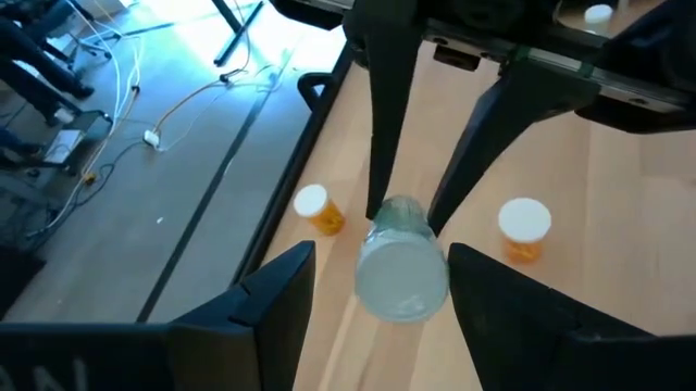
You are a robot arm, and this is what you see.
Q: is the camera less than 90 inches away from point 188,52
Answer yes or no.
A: No
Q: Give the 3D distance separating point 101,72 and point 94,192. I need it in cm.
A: About 185.6 centimetres
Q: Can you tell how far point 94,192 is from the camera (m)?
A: About 2.532 metres
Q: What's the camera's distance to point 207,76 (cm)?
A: About 279.1 centimetres
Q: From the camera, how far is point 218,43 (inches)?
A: About 119.2 inches
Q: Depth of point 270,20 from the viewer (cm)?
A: About 292.9 centimetres
